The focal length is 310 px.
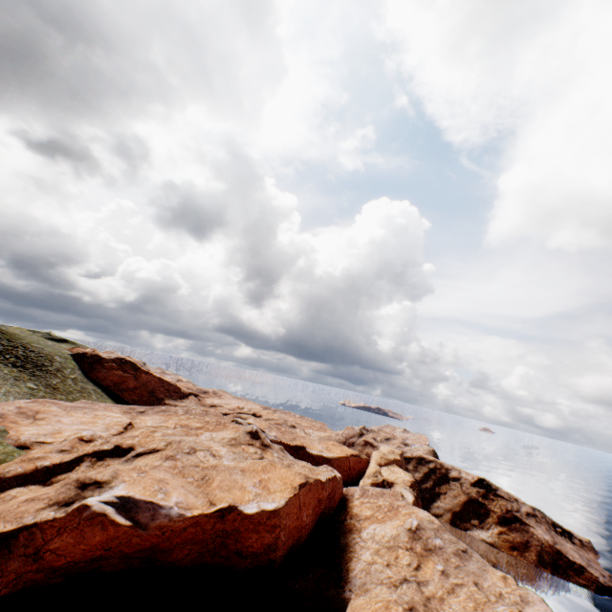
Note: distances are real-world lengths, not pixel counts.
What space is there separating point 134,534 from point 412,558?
2939 centimetres

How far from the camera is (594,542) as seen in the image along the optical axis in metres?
66.6

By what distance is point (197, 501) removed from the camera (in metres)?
27.8

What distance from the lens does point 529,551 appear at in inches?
2056

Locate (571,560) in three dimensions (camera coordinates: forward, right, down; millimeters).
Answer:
(49562, 42980, 41276)

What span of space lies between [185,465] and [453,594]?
2982 cm

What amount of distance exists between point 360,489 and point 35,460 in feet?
140

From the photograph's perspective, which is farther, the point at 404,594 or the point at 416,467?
the point at 416,467

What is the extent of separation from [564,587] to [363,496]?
3289 centimetres

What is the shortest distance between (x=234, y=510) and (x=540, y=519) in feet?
208

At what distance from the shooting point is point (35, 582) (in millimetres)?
19969

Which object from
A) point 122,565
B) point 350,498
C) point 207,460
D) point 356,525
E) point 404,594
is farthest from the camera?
point 350,498

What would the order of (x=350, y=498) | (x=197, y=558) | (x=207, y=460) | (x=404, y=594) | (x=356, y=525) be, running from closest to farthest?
(x=197, y=558), (x=404, y=594), (x=207, y=460), (x=356, y=525), (x=350, y=498)

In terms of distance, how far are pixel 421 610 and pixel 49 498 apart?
106ft

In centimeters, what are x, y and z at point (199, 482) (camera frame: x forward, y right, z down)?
(3170, -1105, 1828)

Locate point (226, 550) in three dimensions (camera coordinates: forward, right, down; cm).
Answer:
(2822, -736, 2253)

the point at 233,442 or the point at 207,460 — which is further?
the point at 233,442

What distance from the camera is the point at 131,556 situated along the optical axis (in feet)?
77.9

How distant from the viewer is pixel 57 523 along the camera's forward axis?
20.6 metres

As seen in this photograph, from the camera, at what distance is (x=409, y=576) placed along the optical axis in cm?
3181

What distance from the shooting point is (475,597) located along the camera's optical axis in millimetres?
28734

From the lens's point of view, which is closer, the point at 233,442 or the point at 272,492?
the point at 272,492

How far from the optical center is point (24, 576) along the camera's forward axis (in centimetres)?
1962
